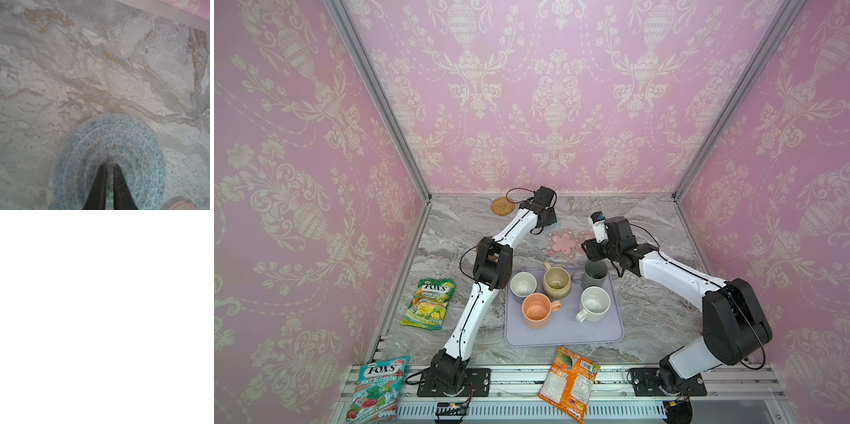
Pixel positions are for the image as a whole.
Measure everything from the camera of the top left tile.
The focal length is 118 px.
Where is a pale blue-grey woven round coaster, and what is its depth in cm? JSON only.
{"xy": [107, 138], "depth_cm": 10.6}
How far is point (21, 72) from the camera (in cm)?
9.3
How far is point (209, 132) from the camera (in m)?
0.143
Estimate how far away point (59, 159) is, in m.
0.095
